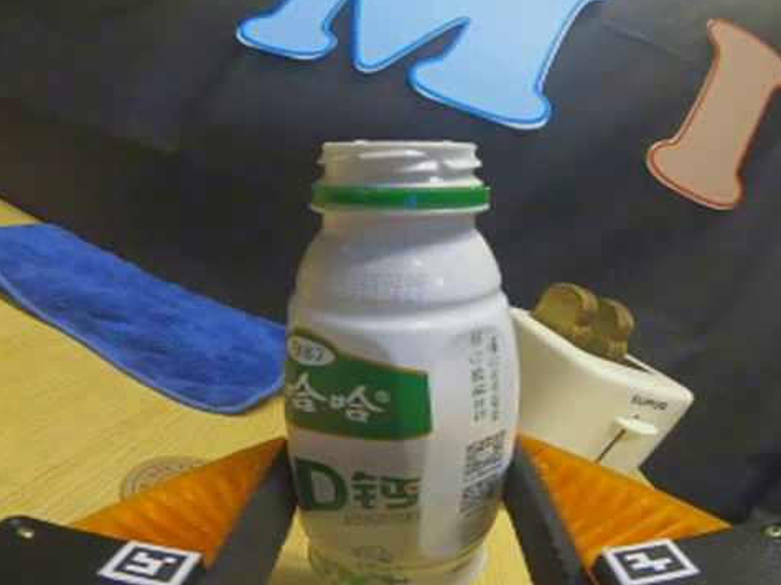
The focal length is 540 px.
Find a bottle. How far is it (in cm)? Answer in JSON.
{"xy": [404, 343], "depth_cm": 10.5}
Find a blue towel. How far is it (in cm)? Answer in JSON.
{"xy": [185, 343], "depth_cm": 41.0}
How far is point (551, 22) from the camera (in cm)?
50.1
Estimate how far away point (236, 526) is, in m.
0.10
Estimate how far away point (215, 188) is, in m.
0.61
